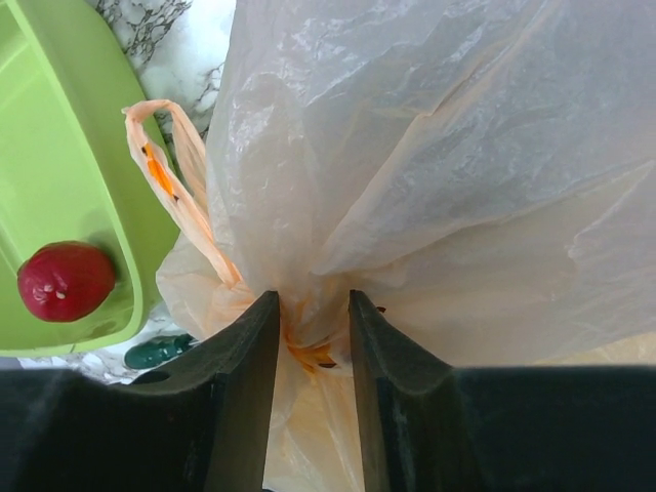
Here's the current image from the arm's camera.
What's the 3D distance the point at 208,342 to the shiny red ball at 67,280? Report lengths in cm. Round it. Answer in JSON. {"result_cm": 31}
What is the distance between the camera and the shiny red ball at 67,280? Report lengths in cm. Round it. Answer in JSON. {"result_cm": 34}
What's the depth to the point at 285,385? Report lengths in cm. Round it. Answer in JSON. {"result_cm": 15}
